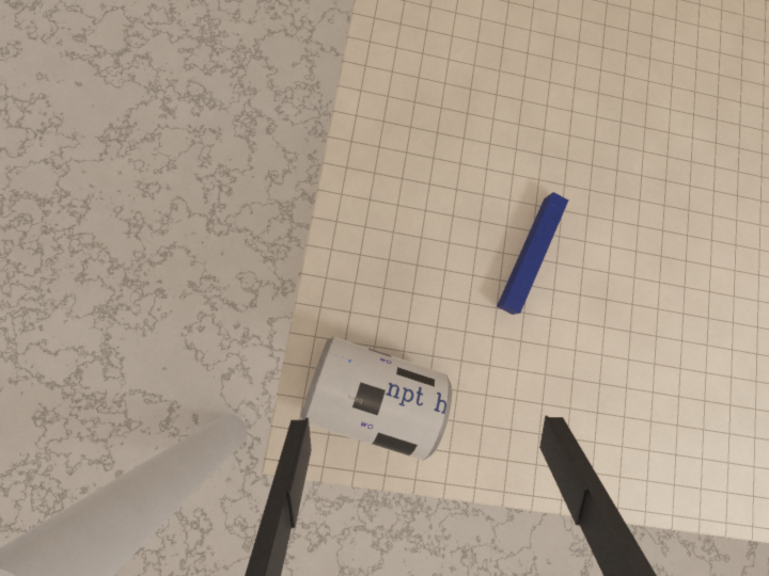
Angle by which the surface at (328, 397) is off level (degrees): 12
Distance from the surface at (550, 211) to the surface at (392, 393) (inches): 9
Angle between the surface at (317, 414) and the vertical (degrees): 50
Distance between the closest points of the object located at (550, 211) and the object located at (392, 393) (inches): 4
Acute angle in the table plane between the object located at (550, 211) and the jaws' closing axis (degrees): 63
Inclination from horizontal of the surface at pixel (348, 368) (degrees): 28
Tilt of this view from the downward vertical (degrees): 10
